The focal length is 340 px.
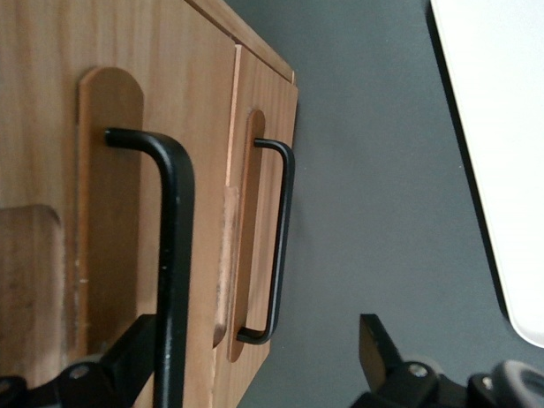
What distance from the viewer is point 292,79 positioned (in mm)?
365

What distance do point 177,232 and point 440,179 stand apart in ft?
0.997

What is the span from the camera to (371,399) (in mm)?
76

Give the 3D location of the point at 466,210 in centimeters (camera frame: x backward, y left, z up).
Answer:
(-33.9, -19.7, -0.7)

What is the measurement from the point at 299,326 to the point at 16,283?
35.1cm

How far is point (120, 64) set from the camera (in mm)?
130

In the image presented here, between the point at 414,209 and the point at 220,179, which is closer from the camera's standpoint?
the point at 220,179

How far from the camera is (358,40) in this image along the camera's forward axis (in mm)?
348

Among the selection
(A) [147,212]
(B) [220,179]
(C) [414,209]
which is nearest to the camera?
(A) [147,212]

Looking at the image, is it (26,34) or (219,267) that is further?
(219,267)

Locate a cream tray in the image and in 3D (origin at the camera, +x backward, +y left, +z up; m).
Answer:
(494, 150), at (-0.323, -0.216, 0.052)

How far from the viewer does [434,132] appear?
1.111ft

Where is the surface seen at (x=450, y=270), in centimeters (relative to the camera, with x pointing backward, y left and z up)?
(-35.2, -18.8, -7.0)

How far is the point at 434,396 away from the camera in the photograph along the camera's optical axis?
86 mm

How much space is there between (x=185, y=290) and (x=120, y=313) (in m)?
0.034

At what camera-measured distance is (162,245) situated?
12.2 cm

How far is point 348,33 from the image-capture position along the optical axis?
0.350 metres

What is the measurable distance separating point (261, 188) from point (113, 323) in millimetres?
178
